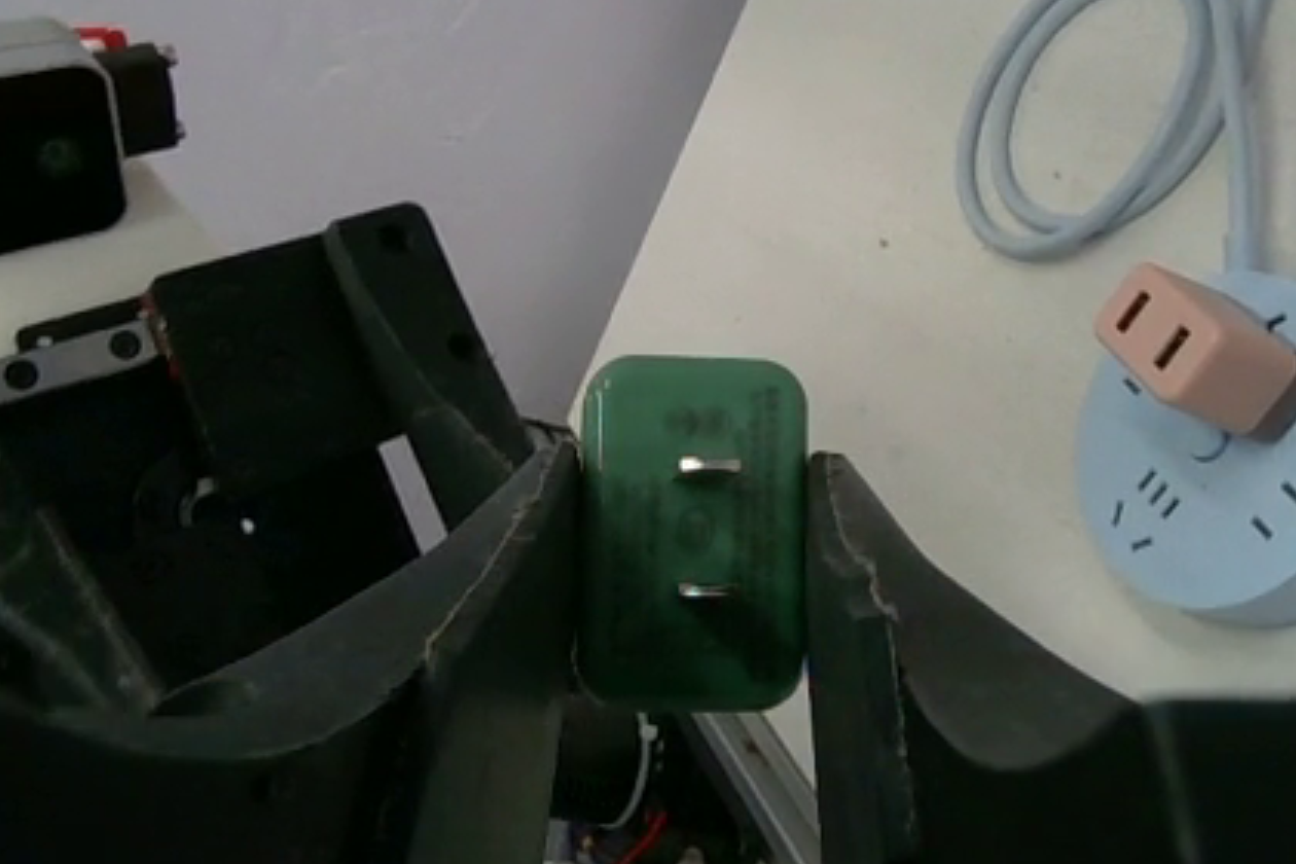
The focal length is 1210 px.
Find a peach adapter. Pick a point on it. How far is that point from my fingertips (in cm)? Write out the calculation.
Where the fingertips would meet: pixel (696, 483), depth: about 14.9 cm
Peach adapter: pixel (1195, 350), depth: about 30.5 cm
Forward = object depth - fingertip depth = 30.5 - 14.9 = 15.6 cm
Right of the fingertips: about 11.9 cm
Down from the fingertips: about -1.6 cm
Straight-line distance = sqrt(forward^2 + right^2 + down^2) = sqrt(15.6^2 + 11.9^2 + (-1.6)^2) = 19.7 cm
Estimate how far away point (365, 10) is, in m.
0.721
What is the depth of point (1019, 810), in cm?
3.2
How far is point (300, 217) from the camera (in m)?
0.750
